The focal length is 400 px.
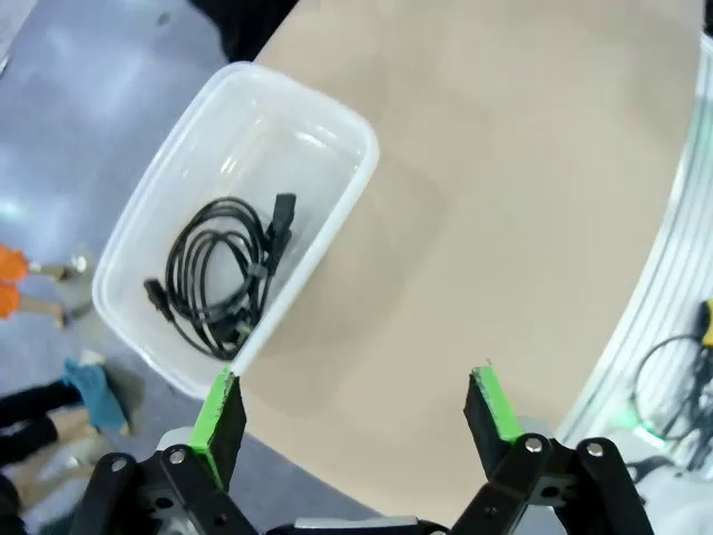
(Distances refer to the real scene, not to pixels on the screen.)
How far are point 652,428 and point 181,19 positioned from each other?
2.226 metres

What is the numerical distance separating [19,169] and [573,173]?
248.8 cm

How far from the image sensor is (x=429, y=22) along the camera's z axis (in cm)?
47.8

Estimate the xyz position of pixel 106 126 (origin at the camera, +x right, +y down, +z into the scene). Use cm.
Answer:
(-116.3, -69.3, 154.7)

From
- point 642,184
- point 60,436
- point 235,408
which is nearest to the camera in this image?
point 235,408

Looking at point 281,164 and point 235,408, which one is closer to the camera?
point 235,408

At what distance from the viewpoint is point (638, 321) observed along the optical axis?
56.2 centimetres

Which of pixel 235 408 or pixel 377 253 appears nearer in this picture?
pixel 235 408

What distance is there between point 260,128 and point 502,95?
0.317 m

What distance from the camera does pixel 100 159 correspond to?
154.1 centimetres

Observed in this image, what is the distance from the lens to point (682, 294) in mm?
551

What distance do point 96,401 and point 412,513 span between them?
4.693 feet

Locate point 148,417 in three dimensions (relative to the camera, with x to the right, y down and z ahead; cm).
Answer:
(-87.0, 59.9, 147.5)

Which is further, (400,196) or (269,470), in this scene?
(269,470)

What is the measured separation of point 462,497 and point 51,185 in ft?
6.996

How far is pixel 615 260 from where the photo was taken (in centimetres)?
43.9

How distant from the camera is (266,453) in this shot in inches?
55.33

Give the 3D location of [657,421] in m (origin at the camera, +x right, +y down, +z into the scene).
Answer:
(0.531, 0.258, 0.534)

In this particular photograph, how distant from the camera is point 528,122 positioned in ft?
1.502

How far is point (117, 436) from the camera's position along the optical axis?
1.496 metres

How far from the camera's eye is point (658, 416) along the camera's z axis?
21.18 inches

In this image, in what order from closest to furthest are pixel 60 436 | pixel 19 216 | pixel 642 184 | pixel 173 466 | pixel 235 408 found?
pixel 173 466
pixel 235 408
pixel 642 184
pixel 60 436
pixel 19 216

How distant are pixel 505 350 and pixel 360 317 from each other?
0.586 feet
